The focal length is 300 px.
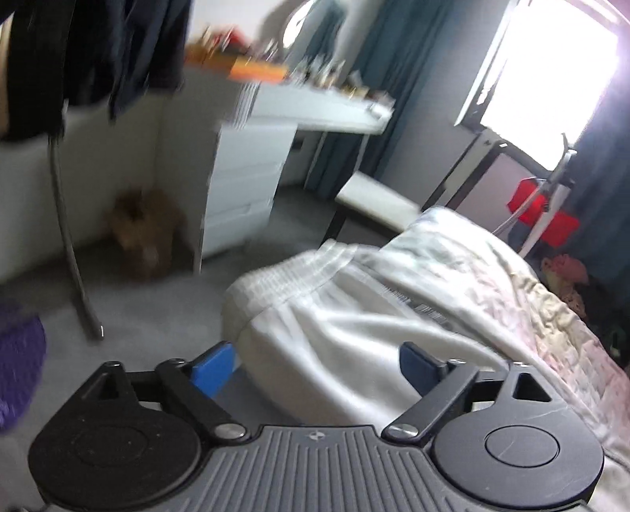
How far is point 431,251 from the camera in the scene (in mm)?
549

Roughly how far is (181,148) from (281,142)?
0.380 m

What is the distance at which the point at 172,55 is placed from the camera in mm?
594

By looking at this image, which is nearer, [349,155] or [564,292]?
[564,292]

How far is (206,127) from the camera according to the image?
33.51 inches

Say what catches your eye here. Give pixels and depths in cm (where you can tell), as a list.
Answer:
- white drawer desk (251, 173): 106.0 cm
- white ribbed-waist garment (346, 316)

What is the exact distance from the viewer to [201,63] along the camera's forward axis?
793 millimetres

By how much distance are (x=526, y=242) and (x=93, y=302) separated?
181.6cm

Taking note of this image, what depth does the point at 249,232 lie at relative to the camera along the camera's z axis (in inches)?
50.73

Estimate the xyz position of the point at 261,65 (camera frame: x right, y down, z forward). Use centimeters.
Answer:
(-17.5, -62.2, 80.9)

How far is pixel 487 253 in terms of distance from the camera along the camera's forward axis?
0.597m

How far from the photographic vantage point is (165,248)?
1071 millimetres

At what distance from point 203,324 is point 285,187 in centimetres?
127.8

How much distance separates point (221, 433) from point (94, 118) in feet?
3.843

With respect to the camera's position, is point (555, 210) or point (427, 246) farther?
point (555, 210)

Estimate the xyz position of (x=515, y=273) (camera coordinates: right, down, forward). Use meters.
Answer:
(0.468, 0.033, 0.577)

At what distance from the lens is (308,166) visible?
206.5cm
